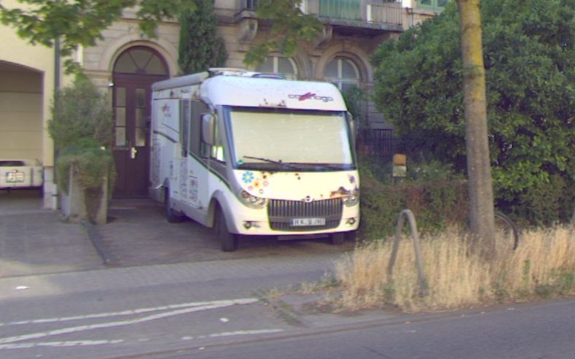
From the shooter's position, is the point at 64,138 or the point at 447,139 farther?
the point at 64,138

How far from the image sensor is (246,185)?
10.9 m

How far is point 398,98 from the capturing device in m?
13.6

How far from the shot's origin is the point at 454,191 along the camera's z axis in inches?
492

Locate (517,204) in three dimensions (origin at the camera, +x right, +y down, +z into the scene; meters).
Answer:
(4.35, 0.48, 13.17)

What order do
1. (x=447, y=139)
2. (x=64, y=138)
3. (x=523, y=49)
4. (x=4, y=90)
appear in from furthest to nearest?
(x=4, y=90) > (x=64, y=138) > (x=447, y=139) > (x=523, y=49)

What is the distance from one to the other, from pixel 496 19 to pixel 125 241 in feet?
23.8

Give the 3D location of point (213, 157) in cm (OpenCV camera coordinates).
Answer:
(-110, -34, 1167)

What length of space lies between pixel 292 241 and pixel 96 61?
7955 mm

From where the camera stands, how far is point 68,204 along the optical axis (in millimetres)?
14799

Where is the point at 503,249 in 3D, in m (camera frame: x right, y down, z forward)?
(2.59, 0.83, 8.41)

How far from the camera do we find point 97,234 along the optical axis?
480 inches

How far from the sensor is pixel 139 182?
18.2m

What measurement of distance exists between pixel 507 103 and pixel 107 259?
24.4ft

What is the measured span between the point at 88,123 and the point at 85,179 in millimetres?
1426

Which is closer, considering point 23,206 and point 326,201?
point 326,201

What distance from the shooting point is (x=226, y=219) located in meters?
11.1

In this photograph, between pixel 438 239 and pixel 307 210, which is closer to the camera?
pixel 438 239

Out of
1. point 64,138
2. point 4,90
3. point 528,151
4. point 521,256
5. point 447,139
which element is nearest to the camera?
point 521,256

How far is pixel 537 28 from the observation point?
1284 cm

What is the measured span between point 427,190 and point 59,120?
7.73 m

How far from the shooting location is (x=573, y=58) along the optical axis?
13.7m

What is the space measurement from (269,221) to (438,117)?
13.0 feet
